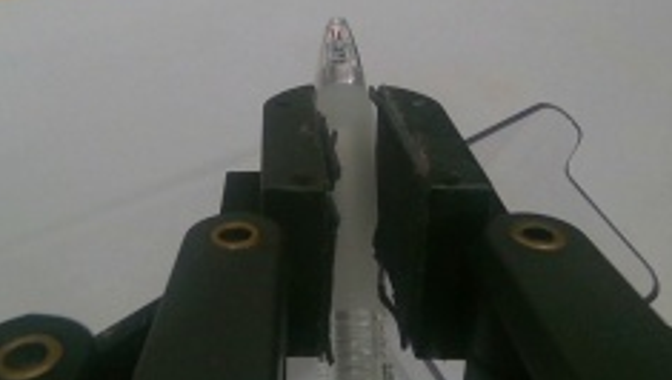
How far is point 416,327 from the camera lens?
86 mm

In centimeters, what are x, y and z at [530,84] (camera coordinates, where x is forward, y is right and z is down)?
(35.2, 10.8, -6.0)

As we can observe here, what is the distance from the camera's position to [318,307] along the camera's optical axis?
0.083 metres

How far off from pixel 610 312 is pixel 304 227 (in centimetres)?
3.6

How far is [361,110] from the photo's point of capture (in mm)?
101

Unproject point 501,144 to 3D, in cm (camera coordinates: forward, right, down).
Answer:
(32.1, 8.3, -2.4)

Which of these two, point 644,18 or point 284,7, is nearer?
point 284,7

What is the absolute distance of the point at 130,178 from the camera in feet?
0.817

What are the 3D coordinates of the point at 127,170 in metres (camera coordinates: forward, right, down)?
(0.250, -0.086, -0.008)

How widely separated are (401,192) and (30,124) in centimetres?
21.2

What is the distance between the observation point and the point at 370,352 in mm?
87

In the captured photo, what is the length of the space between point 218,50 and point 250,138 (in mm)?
53

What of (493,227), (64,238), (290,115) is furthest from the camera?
(64,238)

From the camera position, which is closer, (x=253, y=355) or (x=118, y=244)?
(x=253, y=355)

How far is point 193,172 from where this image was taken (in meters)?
0.259

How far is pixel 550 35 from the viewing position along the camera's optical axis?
1.249 ft

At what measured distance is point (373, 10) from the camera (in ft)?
1.134

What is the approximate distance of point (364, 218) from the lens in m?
0.095

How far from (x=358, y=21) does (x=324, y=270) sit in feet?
0.897

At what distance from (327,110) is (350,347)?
0.120ft

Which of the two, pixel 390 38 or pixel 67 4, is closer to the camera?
pixel 67 4

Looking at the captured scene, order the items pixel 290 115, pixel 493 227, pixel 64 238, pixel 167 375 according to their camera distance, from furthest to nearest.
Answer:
pixel 64 238
pixel 290 115
pixel 493 227
pixel 167 375

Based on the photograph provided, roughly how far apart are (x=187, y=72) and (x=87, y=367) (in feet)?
0.791
